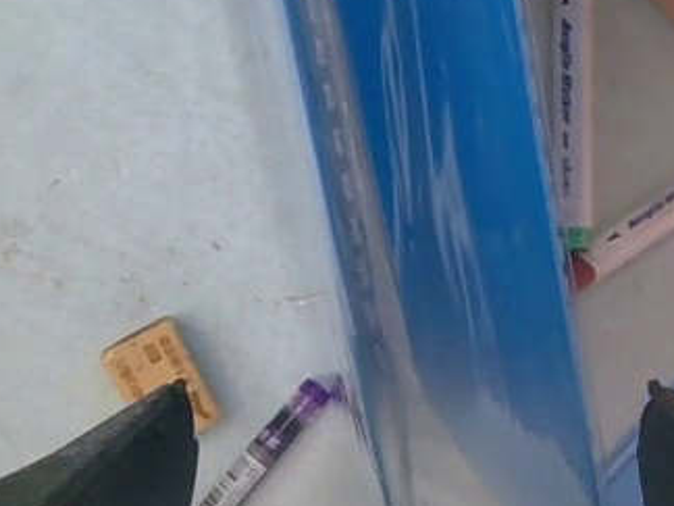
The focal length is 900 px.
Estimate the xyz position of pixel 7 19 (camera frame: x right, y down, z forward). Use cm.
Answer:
(-8.7, -6.1, 25.1)

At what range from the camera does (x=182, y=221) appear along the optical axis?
10.39 inches

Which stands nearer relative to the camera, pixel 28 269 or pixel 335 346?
pixel 28 269

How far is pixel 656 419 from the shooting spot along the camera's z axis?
0.13 meters

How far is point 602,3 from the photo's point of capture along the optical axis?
0.968ft

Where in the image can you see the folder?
(450, 157)

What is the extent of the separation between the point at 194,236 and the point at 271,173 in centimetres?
2.9

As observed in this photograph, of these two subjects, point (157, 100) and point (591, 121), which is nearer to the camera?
point (157, 100)

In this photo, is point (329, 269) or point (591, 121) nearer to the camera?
point (329, 269)

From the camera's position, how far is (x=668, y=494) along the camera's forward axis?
0.408 ft

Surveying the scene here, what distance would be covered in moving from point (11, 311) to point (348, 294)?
0.312 feet

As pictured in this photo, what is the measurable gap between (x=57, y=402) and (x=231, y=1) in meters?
0.12

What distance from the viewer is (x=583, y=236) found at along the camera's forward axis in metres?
0.29

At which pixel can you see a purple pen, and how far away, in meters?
(252,459), 0.267 meters

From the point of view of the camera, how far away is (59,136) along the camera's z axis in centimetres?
25.5

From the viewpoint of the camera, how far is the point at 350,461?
0.918ft

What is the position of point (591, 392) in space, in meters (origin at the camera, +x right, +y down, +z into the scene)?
(0.089, 0.049, 0.305)

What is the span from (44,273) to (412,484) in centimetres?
12.8

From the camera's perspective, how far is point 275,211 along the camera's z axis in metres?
0.27
